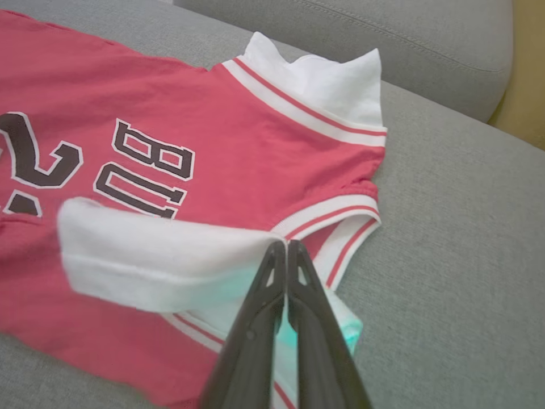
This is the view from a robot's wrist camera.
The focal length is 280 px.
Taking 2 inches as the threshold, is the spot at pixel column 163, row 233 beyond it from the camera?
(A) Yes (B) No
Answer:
A
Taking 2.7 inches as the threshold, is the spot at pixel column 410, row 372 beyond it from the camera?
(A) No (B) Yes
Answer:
B
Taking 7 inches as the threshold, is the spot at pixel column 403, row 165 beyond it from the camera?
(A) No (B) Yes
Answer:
B
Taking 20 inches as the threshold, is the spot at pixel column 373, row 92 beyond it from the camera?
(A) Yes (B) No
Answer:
B
